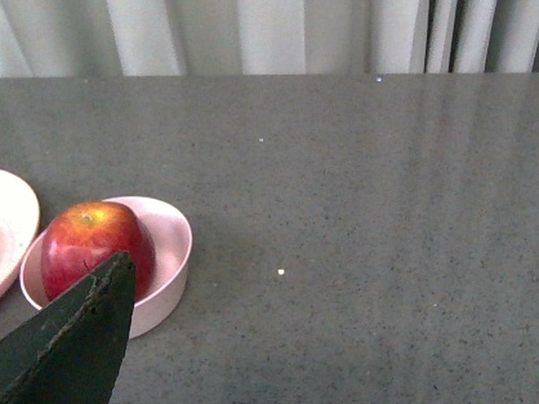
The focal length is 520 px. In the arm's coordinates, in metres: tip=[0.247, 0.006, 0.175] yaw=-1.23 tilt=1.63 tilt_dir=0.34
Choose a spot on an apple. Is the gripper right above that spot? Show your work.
Apple: pixel (92, 243)
Where the gripper would land: below the image
Gap right in the image ≈ -0.155 m
Gap up in the image ≈ 0.198 m
Image right, in the arm's axes = (cos(yaw), sin(yaw)) = (cos(-1.23), sin(-1.23)) = (0.334, -0.942)
Image up, in the arm's axes = (-sin(yaw), cos(yaw)) = (0.942, 0.334)
Move = gap right · image right + gap up · image up = -0.155 · (0.334, -0.942) + 0.198 · (0.942, 0.334) = (0.135, 0.212) m
Goal = tip + move = (0.247, 0.006) + (0.135, 0.212) = (0.382, 0.218) m
Distance to move = √(0.135² + 0.212²) = 0.251 m
Lined up (within 0.02 m)? 0.251 ≥ 0.02, so no
